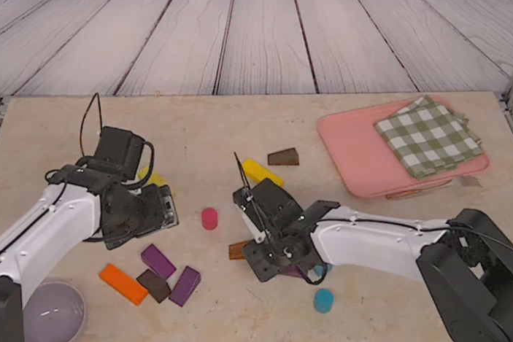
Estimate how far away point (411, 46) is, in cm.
118.0
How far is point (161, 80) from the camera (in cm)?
124.3
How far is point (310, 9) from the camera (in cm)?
111.0
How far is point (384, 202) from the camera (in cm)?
106.5
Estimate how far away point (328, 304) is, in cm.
90.8
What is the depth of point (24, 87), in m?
1.26
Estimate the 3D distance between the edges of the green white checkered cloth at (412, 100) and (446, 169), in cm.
17.7
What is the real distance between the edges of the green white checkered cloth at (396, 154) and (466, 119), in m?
0.18
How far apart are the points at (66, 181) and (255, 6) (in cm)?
60.5
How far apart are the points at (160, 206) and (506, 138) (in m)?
0.78
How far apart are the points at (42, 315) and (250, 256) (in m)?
0.35
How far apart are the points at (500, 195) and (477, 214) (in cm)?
58.6
